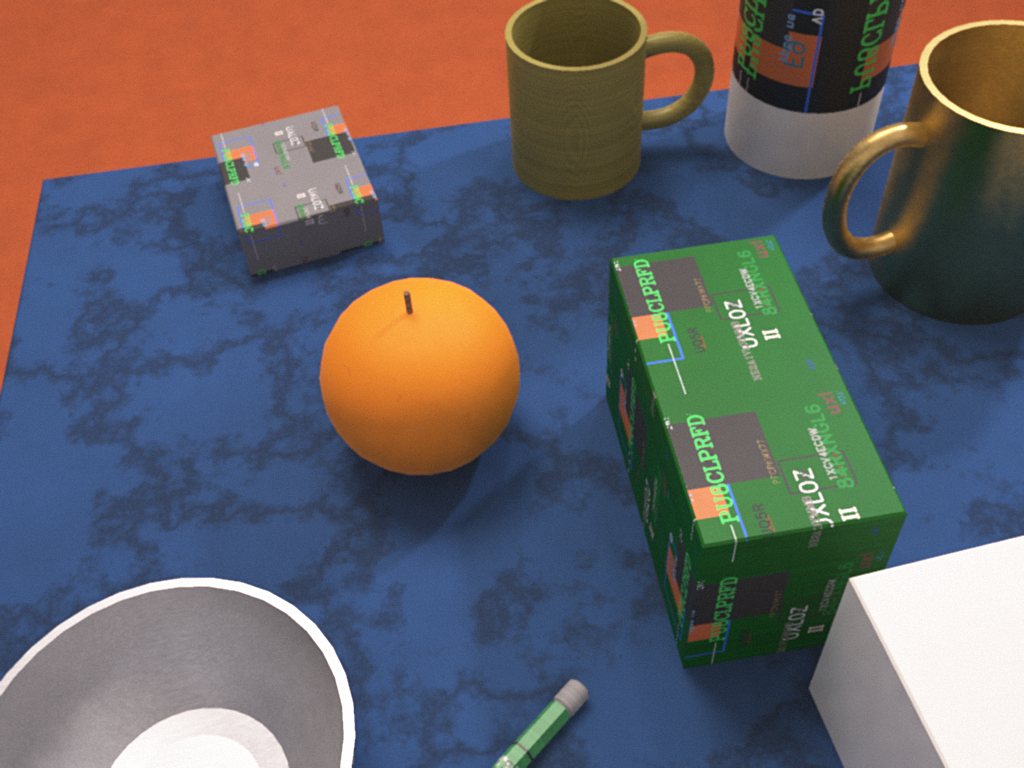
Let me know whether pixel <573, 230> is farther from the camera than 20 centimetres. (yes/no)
yes
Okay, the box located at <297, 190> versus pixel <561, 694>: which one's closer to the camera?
pixel <561, 694>
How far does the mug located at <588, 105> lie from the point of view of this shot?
~51.1 centimetres
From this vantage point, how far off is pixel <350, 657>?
~39.6 centimetres
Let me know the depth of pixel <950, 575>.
~32.1 centimetres
